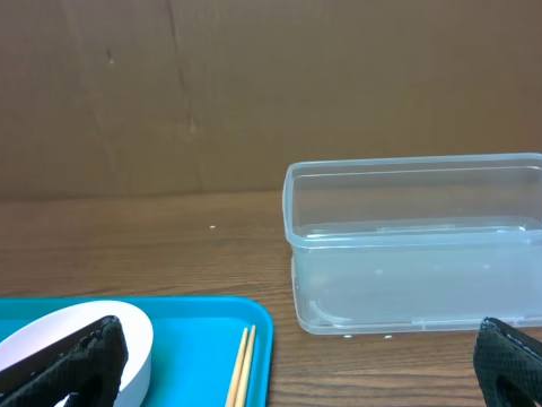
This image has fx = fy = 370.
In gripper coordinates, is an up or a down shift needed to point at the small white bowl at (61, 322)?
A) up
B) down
B) down
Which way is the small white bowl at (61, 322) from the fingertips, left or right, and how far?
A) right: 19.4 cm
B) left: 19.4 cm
B) left: 19.4 cm
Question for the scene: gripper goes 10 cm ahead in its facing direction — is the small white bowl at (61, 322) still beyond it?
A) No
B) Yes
B) Yes
